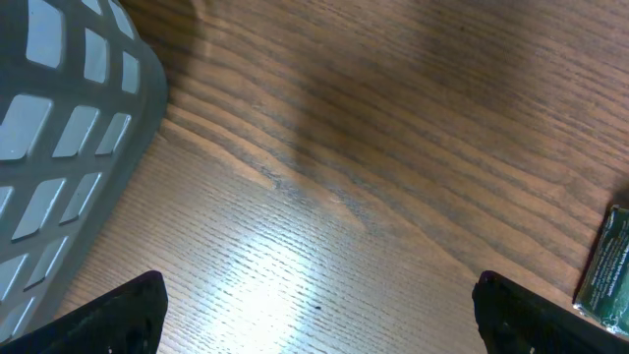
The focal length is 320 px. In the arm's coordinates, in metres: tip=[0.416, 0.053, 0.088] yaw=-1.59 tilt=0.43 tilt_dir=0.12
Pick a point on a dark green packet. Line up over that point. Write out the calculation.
Dark green packet: pixel (601, 301)
Where the gripper would land: (325, 228)
Error right in the picture ≈ 0.152 m
Error up in the picture ≈ -0.033 m
Picture right, in the arm's axes = (cos(yaw), sin(yaw)) = (cos(-1.59), sin(-1.59)) = (-0.019, -1.000)
Picture up, in the arm's axes = (-sin(yaw), cos(yaw)) = (1.000, -0.019)
Move = error right * picture right + error up * picture up = 0.152 * (-0.019, -1.000) + (-0.033) * (1.000, -0.019) = (-0.036, -0.151) m
Target = tip + move = (0.416, 0.053) + (-0.036, -0.151) = (0.380, -0.098) m
Distance to move = sqrt((-0.036)^2 + (-0.151)^2) = 0.155 m
Lined up before moving (within 0.02 m)? 0.155 >= 0.02, so no
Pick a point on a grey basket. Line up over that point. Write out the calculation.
Grey basket: pixel (84, 80)
Where the gripper would land: (325, 228)
Error right in the picture ≈ -0.089 m
Error up in the picture ≈ 0.069 m
Picture right, in the arm's axes = (cos(yaw), sin(yaw)) = (cos(-1.59), sin(-1.59)) = (-0.019, -1.000)
Picture up, in the arm's axes = (-sin(yaw), cos(yaw)) = (1.000, -0.019)
Move = error right * picture right + error up * picture up = -0.089 * (-0.019, -1.000) + 0.069 * (1.000, -0.019) = (0.071, 0.088) m
Target = tip + move = (0.416, 0.053) + (0.071, 0.088) = (0.487, 0.141) m
Distance to move = sqrt(0.071^2 + 0.088^2) = 0.113 m
Lined up before moving (within 0.02 m)? 0.113 >= 0.02, so no
